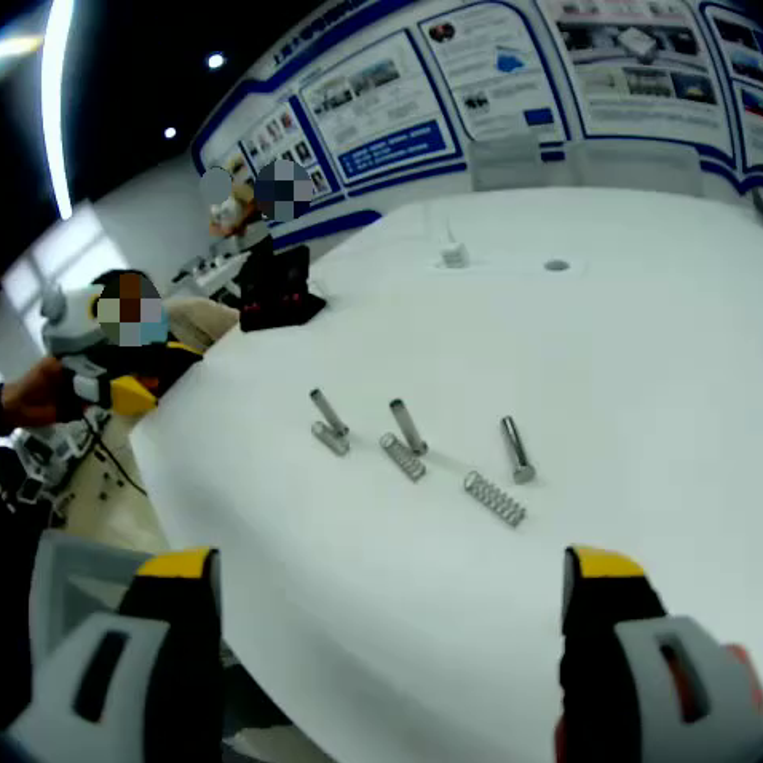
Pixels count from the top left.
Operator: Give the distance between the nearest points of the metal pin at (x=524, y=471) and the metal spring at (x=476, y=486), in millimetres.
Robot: roughly 11 millimeters
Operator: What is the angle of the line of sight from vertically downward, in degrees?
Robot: roughly 54°
